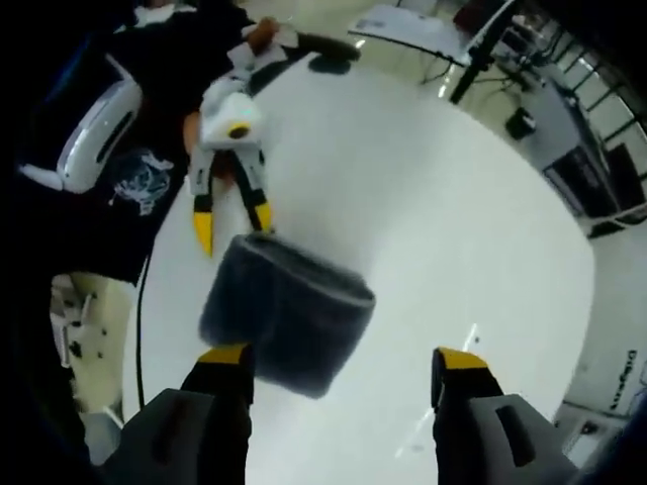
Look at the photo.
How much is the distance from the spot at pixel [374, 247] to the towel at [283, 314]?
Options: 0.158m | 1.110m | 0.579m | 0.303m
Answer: 0.158m
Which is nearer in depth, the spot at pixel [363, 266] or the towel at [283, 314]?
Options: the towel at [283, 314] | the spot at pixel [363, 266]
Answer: the towel at [283, 314]
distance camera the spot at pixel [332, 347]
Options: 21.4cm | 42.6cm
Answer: 21.4cm
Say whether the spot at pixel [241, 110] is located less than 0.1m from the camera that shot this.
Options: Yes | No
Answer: No
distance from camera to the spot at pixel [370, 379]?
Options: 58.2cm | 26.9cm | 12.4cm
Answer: 26.9cm
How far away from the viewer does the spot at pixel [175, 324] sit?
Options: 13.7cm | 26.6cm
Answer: 26.6cm
